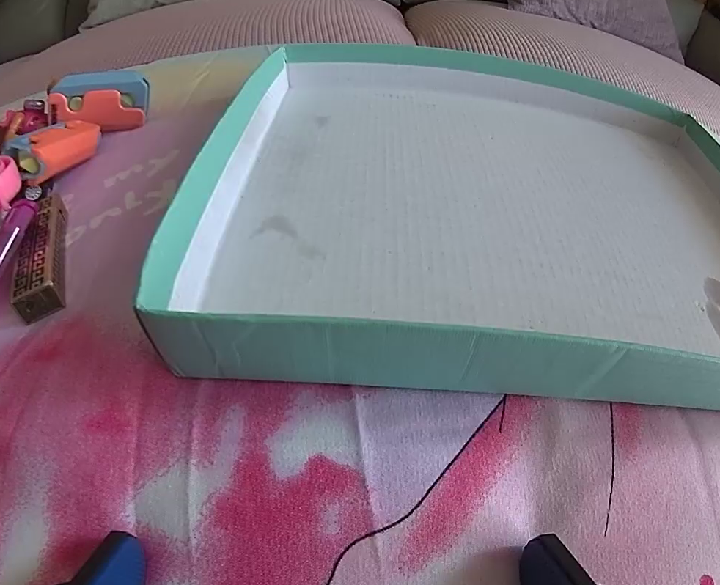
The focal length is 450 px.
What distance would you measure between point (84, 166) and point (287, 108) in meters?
0.127

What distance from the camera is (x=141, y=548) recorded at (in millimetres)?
88

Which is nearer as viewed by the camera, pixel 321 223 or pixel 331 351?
pixel 331 351

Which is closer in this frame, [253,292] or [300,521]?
[300,521]

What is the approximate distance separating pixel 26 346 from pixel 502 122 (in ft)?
0.873

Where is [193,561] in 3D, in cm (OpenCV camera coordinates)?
(-3.9, 6.1, 8.6)

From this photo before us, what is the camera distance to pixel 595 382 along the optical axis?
0.114 meters

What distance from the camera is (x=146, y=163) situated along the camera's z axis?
0.739 feet

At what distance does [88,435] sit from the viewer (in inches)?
4.35

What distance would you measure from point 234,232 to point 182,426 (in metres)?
0.083

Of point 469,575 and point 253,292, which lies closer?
point 469,575

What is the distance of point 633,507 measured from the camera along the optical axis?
0.330 ft

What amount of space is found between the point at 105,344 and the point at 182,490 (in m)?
0.064

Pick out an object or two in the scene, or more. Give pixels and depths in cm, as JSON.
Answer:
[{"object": "teal tray", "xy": [496, 358], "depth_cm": 11.1}]

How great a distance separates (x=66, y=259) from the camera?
17.2 cm

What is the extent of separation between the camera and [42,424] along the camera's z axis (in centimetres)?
11.3

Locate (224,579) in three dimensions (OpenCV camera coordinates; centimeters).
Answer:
(-3.1, 6.4, 8.4)

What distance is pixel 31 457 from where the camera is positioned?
104mm
